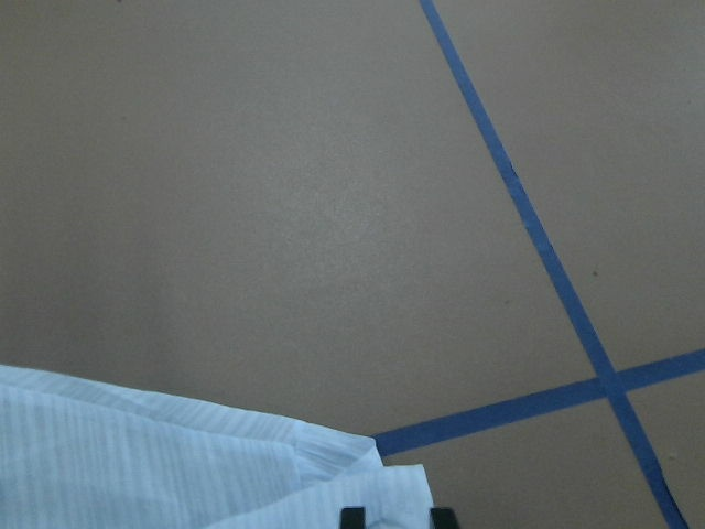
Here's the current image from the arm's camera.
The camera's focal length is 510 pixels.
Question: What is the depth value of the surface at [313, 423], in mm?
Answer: Roughly 225 mm.

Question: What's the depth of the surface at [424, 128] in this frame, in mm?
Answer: Close to 316 mm.

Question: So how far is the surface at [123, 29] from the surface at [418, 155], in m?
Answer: About 0.212 m.

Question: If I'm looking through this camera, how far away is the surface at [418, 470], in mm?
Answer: Roughly 204 mm from the viewpoint.

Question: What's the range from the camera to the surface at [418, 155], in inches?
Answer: That's 12.0 in.

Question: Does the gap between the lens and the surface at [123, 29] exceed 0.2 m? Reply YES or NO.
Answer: YES

